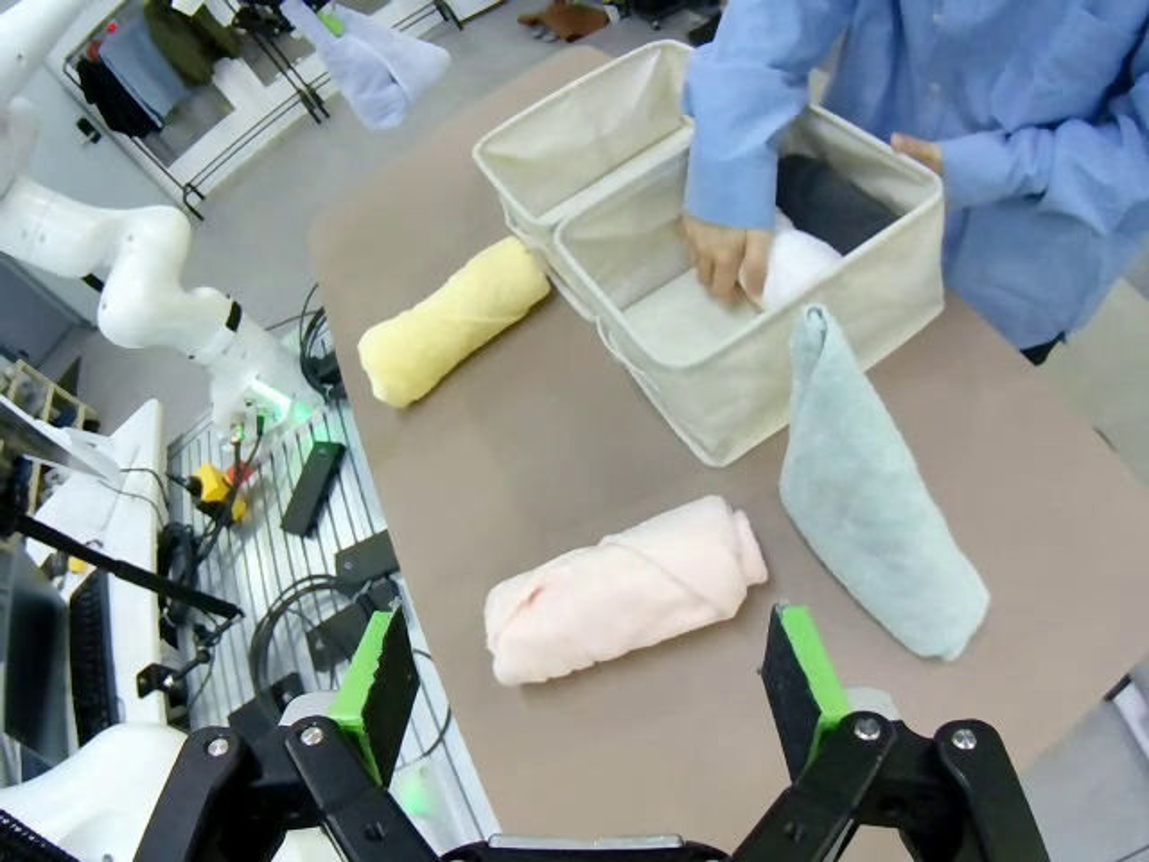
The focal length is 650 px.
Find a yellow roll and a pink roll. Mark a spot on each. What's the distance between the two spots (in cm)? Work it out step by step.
Yellow roll: pixel (408, 351), depth ≈ 67.2 cm
Pink roll: pixel (665, 579), depth ≈ 44.4 cm
Offset across the image ≈ 30.8 cm
Depth offset = 67.2 - 44.4 = 22.8 cm
Straight-line distance = √(offset across the image² + depth offset²) = √(30.8² + 22.8²) = 38.3 cm
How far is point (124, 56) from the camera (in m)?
2.576
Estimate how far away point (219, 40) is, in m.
2.862
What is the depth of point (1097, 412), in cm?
120.2
